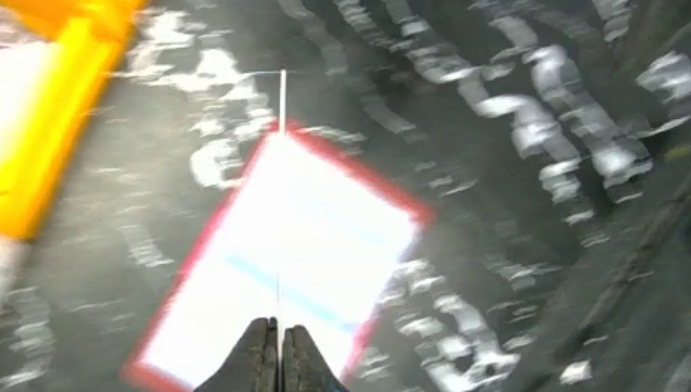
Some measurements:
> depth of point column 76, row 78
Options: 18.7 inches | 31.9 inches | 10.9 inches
10.9 inches
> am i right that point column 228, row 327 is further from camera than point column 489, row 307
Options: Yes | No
No
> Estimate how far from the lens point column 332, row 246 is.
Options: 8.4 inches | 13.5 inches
13.5 inches
